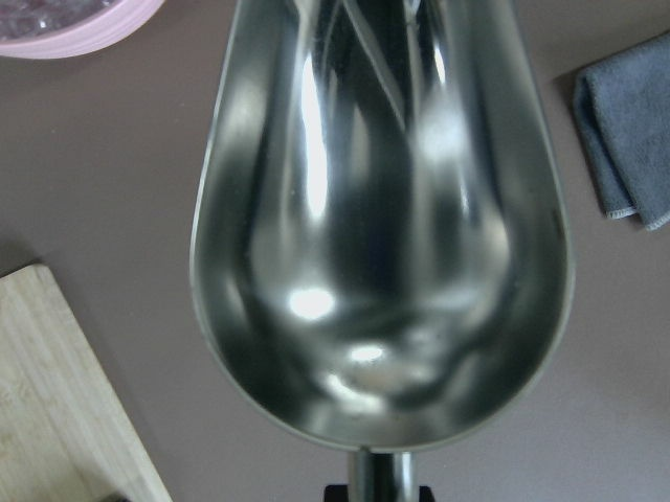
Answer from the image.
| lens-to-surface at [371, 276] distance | 0.136 meters |
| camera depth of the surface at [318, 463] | 0.347 meters |
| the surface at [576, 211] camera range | 0.357 meters |
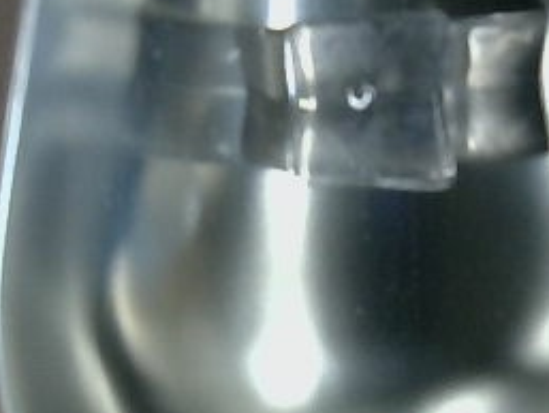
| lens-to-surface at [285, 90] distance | 0.142 meters |
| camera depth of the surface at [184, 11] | 0.145 meters |
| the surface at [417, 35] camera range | 0.140 meters |
